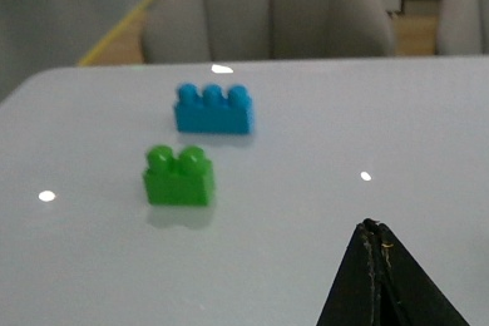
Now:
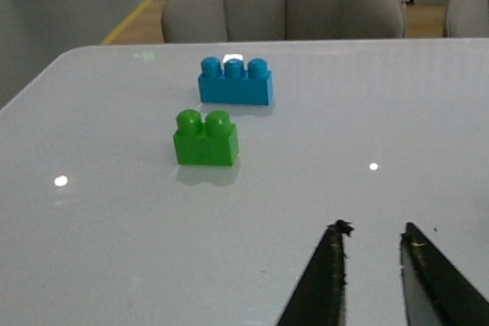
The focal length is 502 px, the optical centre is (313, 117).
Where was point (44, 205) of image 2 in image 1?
[2, 251]
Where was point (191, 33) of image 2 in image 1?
[172, 51]
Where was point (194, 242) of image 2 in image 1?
[163, 298]
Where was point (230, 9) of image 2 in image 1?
[213, 26]
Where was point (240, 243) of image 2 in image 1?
[213, 299]
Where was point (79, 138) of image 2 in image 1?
[44, 173]
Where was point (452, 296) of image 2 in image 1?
on the gripper
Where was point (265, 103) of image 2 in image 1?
[245, 132]
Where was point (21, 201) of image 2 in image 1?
out of view
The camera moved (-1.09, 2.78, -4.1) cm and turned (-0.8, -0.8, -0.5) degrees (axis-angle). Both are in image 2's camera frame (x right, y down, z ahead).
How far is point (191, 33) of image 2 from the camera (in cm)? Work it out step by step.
Match in image 1: (172, 51)
Lens distortion: small
Corrected for the turn = (172, 51) rotated by (0.8, 0.8, 0.5) degrees = (180, 43)
Shift in x = 180 - 191 = -11 px
Pixels from centre = 180 - 313 = -133 px
Depth = (focal length * move right - pixels from centre * move ahead) / shift = (502 * (-1.09) - (-133) * (-4.1)) / (-11) = (-547.18 - 545.3) / (-11) = -1092.48 / (-11) = 99.3 cm
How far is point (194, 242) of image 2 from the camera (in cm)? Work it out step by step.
Match in image 1: (163, 298)
Lens distortion: small
Corrected for the turn = (163, 298) rotated by (0.8, 0.8, 0.5) degrees = (170, 288)
Shift in y = 288 - 242 = 46 px
Pixels from centre = 288 - 117 = 171 px
Depth = (focal length * move down - pixels from centre * move ahead) / shift = (502 * 2.78 - 171 * (-4.1)) / 46 = (1395.56 - (-701.1)) / 46 = 2096.66 / 46 = 45.6 cm
